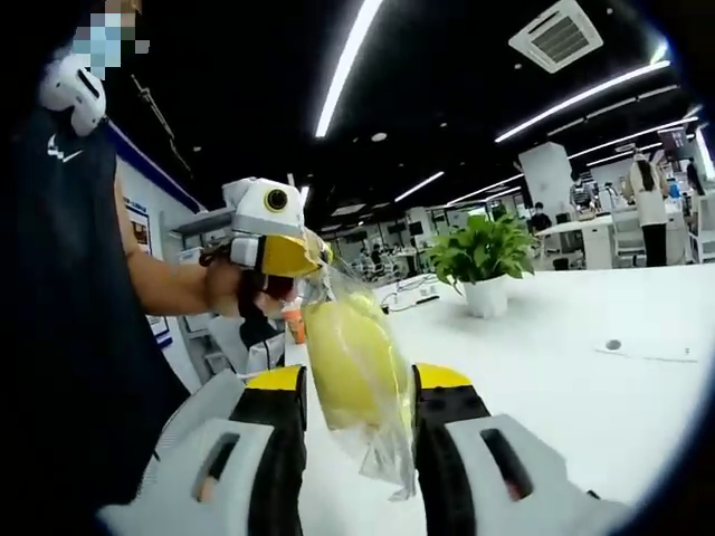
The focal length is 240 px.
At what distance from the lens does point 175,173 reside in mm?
2206

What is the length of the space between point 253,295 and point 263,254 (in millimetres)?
104

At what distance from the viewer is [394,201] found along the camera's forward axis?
5.82 meters

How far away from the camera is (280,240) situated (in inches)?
5.39

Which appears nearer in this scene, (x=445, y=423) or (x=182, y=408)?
(x=445, y=423)

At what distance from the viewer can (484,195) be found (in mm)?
5096

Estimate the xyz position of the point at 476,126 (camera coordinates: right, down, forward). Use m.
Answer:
(2.068, -2.412, 3.256)

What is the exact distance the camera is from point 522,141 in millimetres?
3809

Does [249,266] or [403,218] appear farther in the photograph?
[403,218]

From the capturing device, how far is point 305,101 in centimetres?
218.7

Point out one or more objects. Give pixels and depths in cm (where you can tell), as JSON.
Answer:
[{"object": "yellow silicone block", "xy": [349, 363], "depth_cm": 10.1}, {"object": "potted plant", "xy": [483, 255], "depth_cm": 58.7}, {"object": "white table", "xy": [581, 413]}, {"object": "clear plastic bag", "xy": [385, 452]}]

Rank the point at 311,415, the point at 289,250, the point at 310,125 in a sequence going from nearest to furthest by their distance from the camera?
the point at 289,250 → the point at 311,415 → the point at 310,125

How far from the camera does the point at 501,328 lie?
0.55 m

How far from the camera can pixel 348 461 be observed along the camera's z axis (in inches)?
10.32

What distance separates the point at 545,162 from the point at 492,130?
1827mm

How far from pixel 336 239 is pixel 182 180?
391.8 cm

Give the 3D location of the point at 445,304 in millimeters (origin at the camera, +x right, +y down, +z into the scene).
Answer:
(364, 172, 939)

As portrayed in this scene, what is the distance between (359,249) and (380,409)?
5.76 m
